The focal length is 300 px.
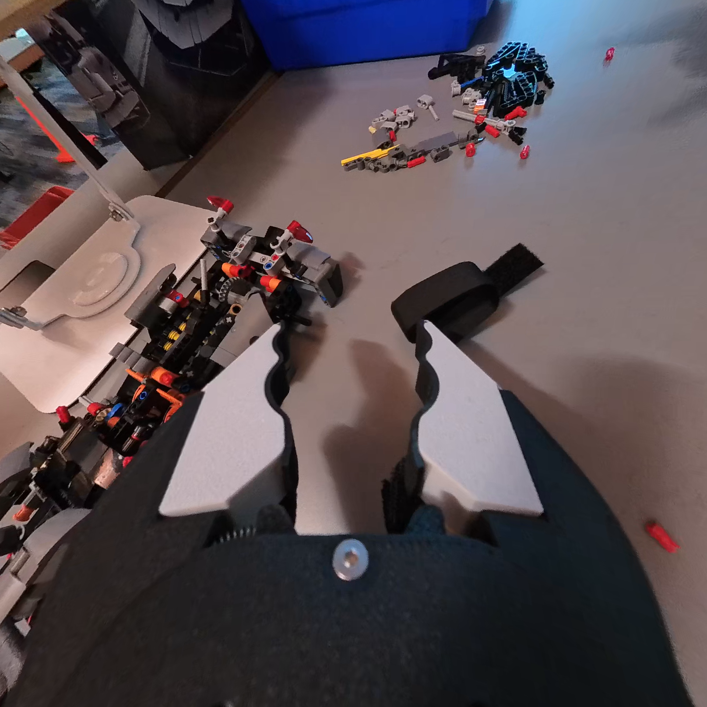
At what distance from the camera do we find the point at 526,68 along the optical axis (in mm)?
281

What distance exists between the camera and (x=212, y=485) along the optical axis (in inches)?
2.54

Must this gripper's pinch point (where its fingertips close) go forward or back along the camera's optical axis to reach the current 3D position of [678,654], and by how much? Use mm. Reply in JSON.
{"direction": "back", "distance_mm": 42}

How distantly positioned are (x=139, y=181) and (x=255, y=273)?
280mm

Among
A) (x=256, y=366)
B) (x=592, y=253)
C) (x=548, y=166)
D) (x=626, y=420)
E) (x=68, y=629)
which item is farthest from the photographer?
(x=548, y=166)

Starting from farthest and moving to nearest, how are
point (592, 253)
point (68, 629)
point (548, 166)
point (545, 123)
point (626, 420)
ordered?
point (545, 123) → point (548, 166) → point (592, 253) → point (626, 420) → point (68, 629)

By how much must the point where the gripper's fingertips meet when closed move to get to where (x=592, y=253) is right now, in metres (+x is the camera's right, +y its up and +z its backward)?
(0.151, 0.047, -0.036)

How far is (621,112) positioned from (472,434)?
32.0 cm

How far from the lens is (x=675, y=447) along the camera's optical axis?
0.446 feet

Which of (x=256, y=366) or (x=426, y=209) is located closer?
(x=256, y=366)

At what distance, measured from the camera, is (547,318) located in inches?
6.94

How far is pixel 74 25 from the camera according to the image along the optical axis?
26.3 cm

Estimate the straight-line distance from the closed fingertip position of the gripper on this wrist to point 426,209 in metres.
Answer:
0.14

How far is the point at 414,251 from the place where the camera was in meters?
0.22

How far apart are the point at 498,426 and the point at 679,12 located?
459 mm

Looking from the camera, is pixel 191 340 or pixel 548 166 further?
pixel 548 166

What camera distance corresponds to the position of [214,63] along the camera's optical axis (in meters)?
0.36

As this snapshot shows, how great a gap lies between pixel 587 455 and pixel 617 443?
1.5 cm

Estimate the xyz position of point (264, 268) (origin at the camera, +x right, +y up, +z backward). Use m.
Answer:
(-0.062, 0.059, -0.206)

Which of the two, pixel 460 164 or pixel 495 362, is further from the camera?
pixel 460 164

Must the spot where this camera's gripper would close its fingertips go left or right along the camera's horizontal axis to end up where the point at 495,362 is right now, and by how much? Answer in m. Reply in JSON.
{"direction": "right", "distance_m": 0.082}

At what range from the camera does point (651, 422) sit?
0.14 meters

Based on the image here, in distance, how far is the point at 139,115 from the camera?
32.5 cm

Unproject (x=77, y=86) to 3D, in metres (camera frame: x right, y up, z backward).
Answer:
(-0.281, 0.271, -0.301)

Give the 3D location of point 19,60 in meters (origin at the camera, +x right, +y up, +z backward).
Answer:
(-0.918, 0.804, -0.815)

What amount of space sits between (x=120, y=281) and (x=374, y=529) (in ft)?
0.99

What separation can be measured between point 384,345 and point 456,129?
0.23 metres
